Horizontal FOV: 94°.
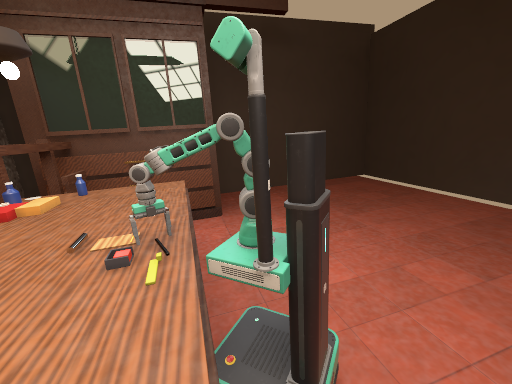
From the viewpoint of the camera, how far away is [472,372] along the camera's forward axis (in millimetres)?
1207

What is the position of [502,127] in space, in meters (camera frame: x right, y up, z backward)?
(3.503, 0.917, -3.411)

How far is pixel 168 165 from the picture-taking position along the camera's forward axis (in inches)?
34.41

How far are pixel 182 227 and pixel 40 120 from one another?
2939mm

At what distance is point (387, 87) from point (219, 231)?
4742 mm

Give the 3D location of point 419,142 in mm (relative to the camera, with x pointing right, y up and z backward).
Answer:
(3148, 953, -4622)

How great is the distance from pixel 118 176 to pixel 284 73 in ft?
12.365

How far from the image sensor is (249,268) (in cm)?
82.1

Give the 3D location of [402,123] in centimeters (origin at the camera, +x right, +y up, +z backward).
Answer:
(300.1, 140.3, -491.8)

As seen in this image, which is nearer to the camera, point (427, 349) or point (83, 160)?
point (427, 349)

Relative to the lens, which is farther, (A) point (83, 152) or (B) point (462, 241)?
(A) point (83, 152)

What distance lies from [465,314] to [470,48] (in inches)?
161.43

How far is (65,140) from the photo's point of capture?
297.1 cm

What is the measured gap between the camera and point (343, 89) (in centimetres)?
547.8

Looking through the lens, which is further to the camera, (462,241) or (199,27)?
(199,27)

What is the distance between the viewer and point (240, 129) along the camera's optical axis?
2.794ft

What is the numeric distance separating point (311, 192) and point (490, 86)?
4494mm

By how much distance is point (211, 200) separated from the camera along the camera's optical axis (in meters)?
3.638

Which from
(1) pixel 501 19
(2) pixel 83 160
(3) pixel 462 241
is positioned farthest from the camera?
(1) pixel 501 19

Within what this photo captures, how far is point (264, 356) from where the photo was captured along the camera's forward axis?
1.085 metres

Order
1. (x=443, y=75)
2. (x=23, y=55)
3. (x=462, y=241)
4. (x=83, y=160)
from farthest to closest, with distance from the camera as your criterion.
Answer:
(x=443, y=75) > (x=83, y=160) > (x=462, y=241) > (x=23, y=55)

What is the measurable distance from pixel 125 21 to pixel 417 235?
4.234 m

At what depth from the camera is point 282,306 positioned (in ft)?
5.715
